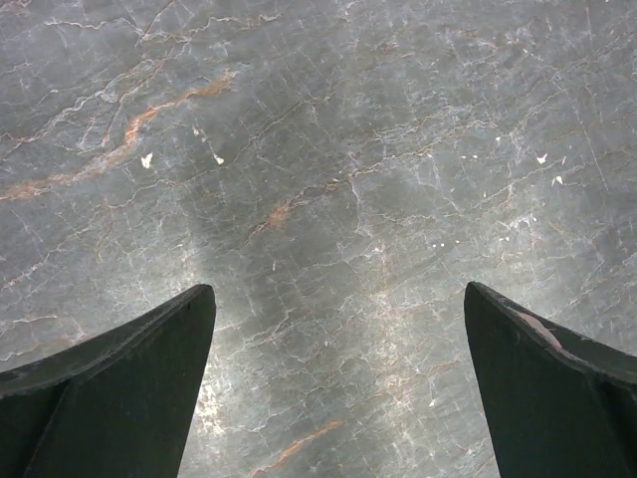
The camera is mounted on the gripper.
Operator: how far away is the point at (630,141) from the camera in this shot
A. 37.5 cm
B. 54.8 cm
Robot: A.
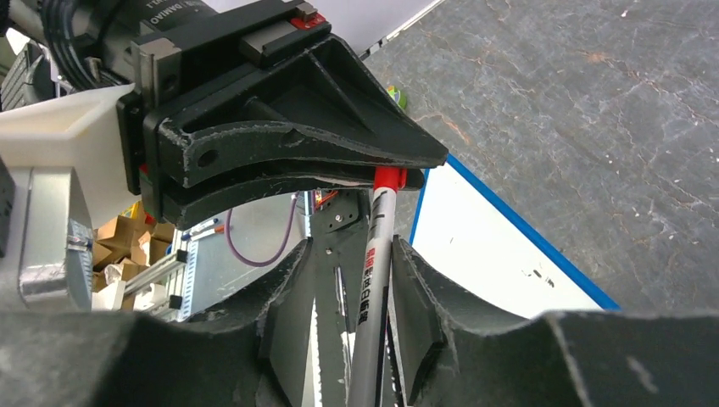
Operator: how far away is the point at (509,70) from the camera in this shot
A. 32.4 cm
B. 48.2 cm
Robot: B.
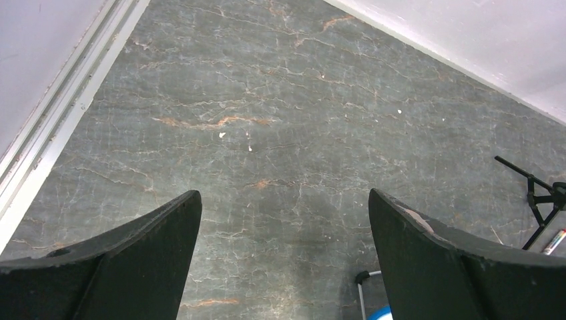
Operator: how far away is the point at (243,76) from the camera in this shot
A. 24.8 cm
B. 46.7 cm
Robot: B.
